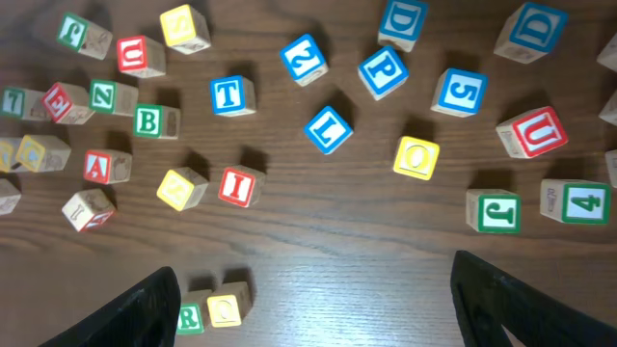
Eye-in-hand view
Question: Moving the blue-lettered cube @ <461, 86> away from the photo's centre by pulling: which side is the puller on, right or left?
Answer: right

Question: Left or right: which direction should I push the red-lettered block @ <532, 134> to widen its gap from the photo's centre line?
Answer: right

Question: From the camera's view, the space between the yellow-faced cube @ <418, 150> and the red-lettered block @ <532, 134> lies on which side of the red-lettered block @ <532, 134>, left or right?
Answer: left

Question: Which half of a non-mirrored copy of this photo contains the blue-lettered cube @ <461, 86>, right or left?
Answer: right

